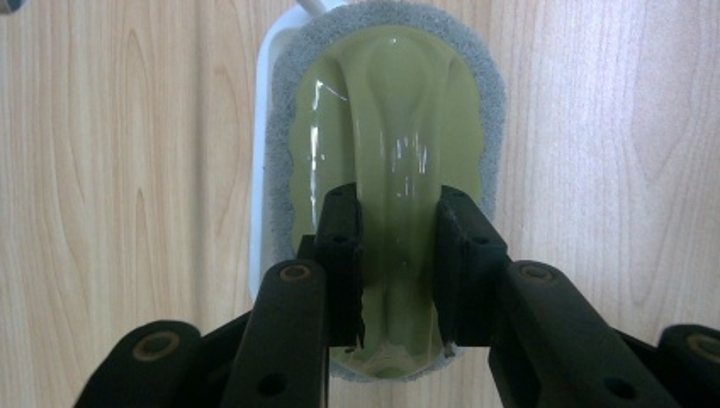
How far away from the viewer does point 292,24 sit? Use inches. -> 7.9
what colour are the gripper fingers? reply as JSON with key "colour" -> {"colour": "black"}
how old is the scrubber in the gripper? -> Can't tell its age from a photo.
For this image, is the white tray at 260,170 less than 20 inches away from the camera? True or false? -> True.
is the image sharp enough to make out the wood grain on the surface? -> Yes, the grain is visible, though the image is a little soft.
